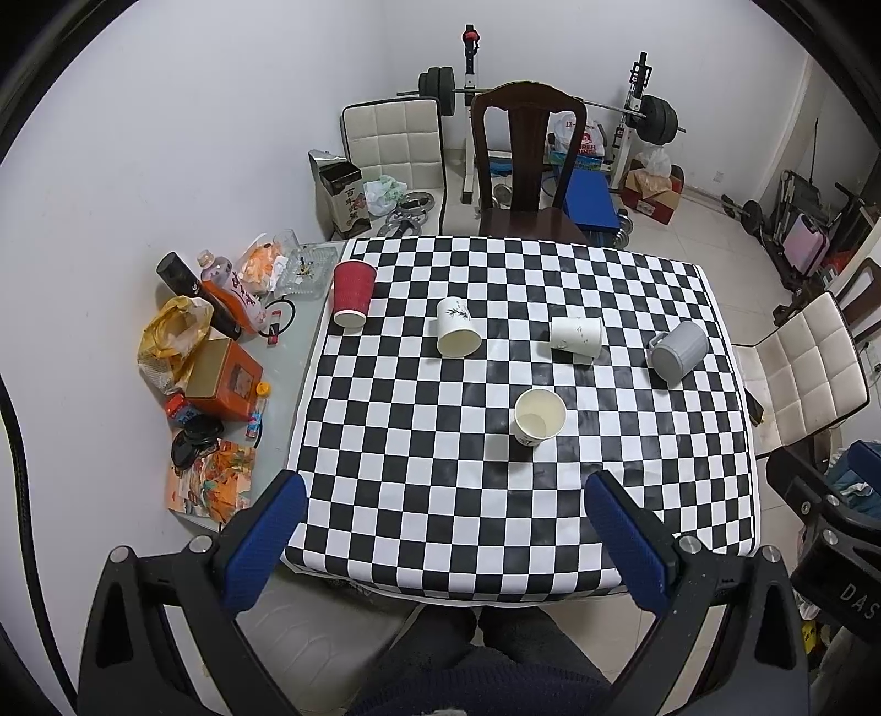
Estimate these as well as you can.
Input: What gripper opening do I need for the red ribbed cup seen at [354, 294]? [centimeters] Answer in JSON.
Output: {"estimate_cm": 7.8}
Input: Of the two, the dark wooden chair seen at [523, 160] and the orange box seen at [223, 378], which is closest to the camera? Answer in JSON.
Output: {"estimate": "orange box"}
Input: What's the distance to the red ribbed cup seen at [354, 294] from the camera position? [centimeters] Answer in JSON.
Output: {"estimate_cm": 62.1}
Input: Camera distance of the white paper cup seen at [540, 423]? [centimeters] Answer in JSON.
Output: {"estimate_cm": 46.4}
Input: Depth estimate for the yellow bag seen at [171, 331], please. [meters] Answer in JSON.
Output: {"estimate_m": 0.490}
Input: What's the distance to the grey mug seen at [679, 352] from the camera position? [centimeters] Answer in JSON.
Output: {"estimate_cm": 50.1}
